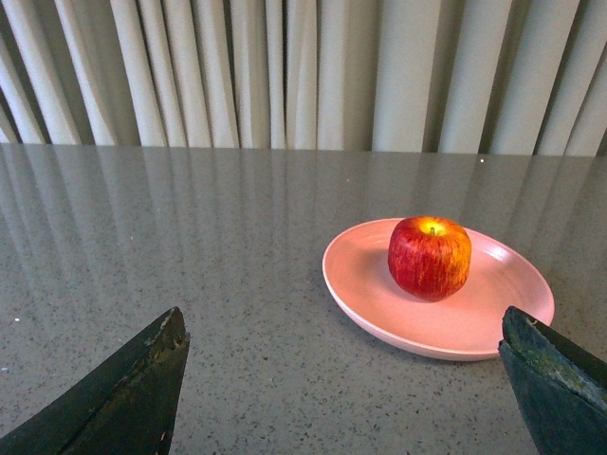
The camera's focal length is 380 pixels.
Is point (358,383) in front of point (155,13), as seen from the camera?
[1] No [2] Yes
-> 2
Which is nearest the camera out of point (527,418) and point (91,79)?
[1] point (91,79) [2] point (527,418)
-> 2
Depth of point (217,222) from the viewer?
[1] 210 cm [2] 128 cm [3] 78 cm [4] 47 cm
-> 4
please estimate depth for point (346,21)
[1] 36 cm [2] 105 cm [3] 62 cm [4] 178 cm
-> 3
Tell me the distance between point (346,21) and point (358,383).
[1] 26 cm [2] 57 cm
-> 2
How far off is point (373,81) from whoever took this picture?
[1] 15 cm [2] 42 cm [3] 25 cm [4] 70 cm
-> 4
